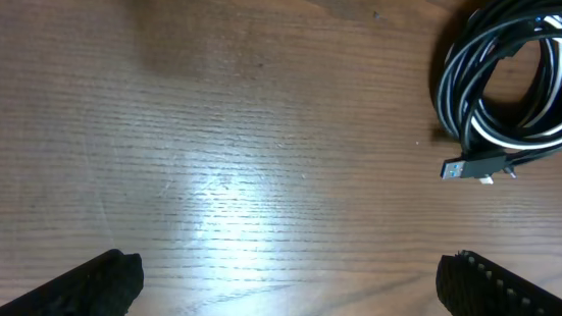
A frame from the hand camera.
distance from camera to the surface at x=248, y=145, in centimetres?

roughly 19.1 cm

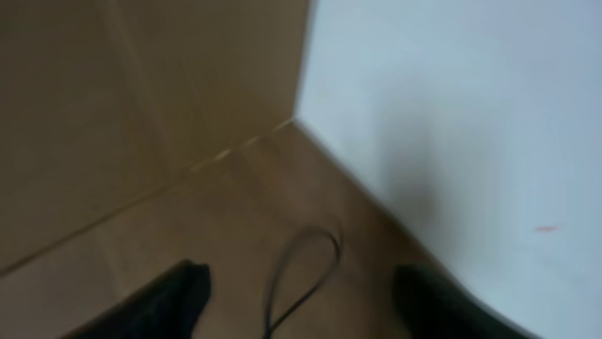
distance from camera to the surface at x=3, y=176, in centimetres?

roughly 28.6 cm

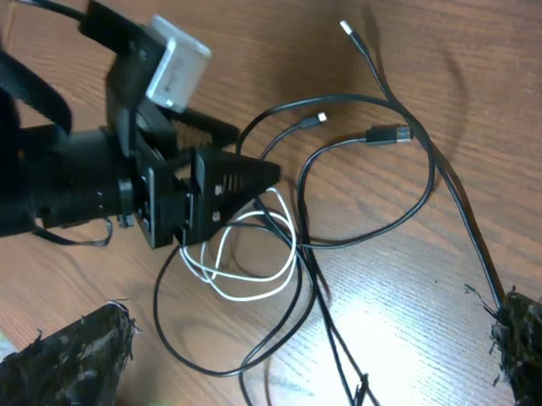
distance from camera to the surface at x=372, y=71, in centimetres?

roughly 33.4 cm

